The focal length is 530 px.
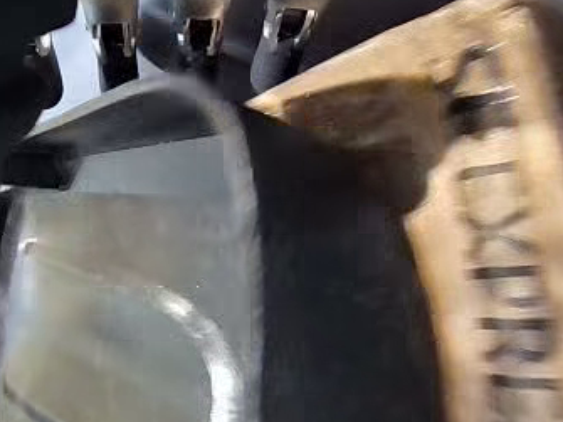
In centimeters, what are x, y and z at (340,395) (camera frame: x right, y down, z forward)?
(1.0, 3.3, 10.1)

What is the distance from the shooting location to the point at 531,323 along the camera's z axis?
9.9 centimetres

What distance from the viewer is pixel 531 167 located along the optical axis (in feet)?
0.327

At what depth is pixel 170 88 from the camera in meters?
0.113

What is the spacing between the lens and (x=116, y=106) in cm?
13.1

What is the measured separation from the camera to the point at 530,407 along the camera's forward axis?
99 millimetres

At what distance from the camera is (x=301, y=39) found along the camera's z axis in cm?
13.6

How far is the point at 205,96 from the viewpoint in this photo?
0.103 metres

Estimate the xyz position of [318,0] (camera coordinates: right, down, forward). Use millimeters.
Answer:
(8, -46, 118)

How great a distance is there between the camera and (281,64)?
5.73 inches

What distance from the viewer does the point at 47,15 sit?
56mm

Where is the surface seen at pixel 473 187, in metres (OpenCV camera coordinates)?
(0.034, -0.005, 0.105)
